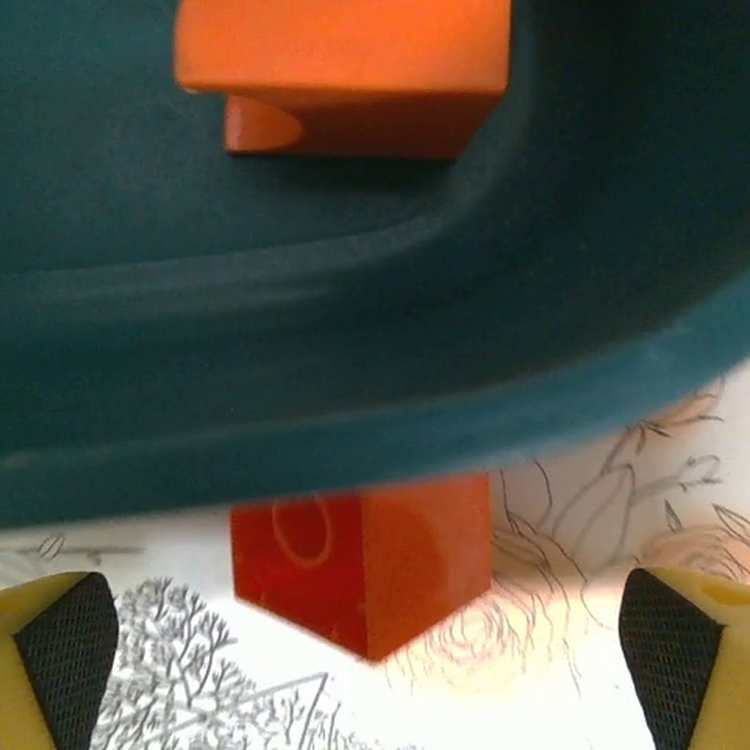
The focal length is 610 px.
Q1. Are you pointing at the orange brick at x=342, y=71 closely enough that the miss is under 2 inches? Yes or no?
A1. No

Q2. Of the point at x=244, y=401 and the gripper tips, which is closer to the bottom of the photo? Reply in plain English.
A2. The gripper tips are nearer the bottom of the photo than the point at x=244, y=401.

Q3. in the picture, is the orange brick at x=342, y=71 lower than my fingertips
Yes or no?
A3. No.

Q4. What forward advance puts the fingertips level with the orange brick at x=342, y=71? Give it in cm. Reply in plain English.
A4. Along where the gripper points, the separation between its tips and the orange brick at x=342, y=71 is 0.9 centimetres.

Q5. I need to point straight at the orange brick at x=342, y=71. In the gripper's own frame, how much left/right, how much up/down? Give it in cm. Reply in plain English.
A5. Aligning the claw with the orange brick at x=342, y=71 in the gripper's own frame takes 0.3 centimetres left and 7.3 centimetres up.

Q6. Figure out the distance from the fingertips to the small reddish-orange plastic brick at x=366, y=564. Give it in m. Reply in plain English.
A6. The distance separating the small reddish-orange plastic brick at x=366, y=564 from the fingertips is 0.019 metres.

